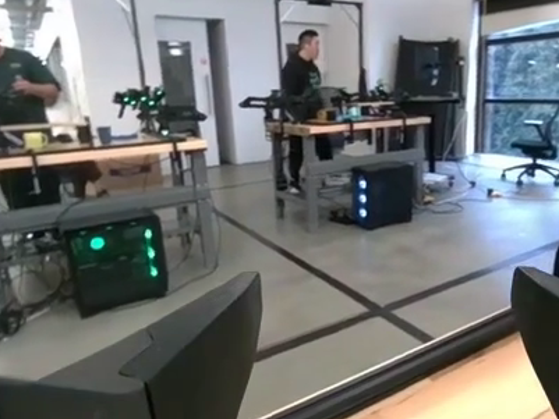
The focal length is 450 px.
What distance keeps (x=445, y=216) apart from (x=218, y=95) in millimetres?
3324

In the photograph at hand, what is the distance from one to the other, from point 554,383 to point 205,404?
0.215 ft

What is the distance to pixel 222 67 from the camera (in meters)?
5.608

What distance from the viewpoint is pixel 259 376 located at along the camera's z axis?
6.097ft

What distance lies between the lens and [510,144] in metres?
4.992

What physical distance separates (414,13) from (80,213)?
442.1cm

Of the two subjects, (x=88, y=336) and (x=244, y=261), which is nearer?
(x=88, y=336)

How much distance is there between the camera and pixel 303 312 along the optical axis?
91.81 inches

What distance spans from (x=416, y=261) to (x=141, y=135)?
6.433ft

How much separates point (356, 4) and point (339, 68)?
2.475 feet

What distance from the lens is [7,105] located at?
2.813 metres

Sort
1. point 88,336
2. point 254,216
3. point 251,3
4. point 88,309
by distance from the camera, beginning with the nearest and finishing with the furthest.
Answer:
1. point 88,336
2. point 88,309
3. point 254,216
4. point 251,3

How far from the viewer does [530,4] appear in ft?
15.374

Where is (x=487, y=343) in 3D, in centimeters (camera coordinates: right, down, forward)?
(22.9, 14.8, 47.1)

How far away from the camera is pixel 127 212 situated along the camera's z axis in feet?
8.549

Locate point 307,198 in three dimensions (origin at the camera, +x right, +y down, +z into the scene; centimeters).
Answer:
(23.2, -8.9, 361.0)

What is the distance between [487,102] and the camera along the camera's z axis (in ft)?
17.095

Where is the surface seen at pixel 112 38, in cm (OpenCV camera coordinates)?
(-161.0, -167.5, 465.6)

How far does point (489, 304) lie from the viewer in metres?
2.224

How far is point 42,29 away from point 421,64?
141.25 inches

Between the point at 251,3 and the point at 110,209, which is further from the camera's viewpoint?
the point at 251,3

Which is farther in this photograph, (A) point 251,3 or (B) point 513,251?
(A) point 251,3

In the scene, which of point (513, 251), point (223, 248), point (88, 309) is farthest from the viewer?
point (223, 248)
